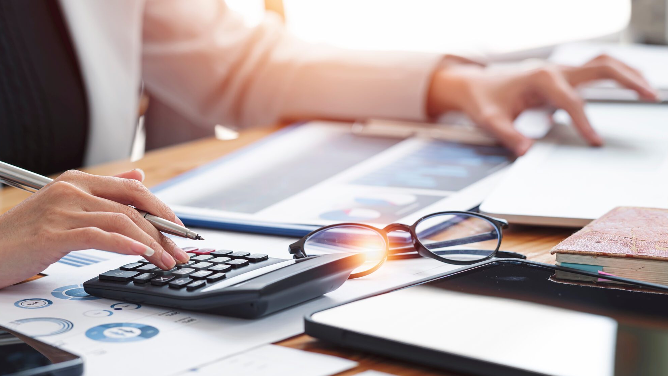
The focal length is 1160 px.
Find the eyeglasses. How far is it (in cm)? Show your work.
Position in the image: (411, 240)
Edges: (288, 248), (522, 254)
Size in the image = √((522 − 288)² + (254 − 248)²) = 234 px
Real size ≈ 13.5 cm
Depth = focal length × real size / size in the image = 1160 × 13.5 / 234 = 66.9 cm
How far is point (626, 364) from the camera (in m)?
0.486
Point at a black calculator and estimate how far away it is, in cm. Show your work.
Position in the image: (227, 281)
Edges: (84, 286), (362, 263)
Size in the image = √((362 − 84)² + (286 − 263)²) = 279 px
Real size ≈ 14.2 cm
Depth = focal length × real size / size in the image = 1160 × 14.2 / 279 = 59.0 cm
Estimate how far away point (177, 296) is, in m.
0.581
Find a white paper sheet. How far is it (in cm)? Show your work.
Position in the image: (338, 179)
Edges: (156, 187), (507, 163)
Size in the image = √((507 − 156)² + (187 − 163)²) = 352 px
Real size ≈ 25.6 cm
Depth = focal length × real size / size in the image = 1160 × 25.6 / 352 = 84.4 cm
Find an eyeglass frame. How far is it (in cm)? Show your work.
Position in the image: (414, 240)
Edges: (288, 245), (522, 254)
Size in the image = √((522 − 288)² + (254 − 245)²) = 234 px
Real size ≈ 13.4 cm
Depth = focal length × real size / size in the image = 1160 × 13.4 / 234 = 66.4 cm
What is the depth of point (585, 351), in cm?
49.8
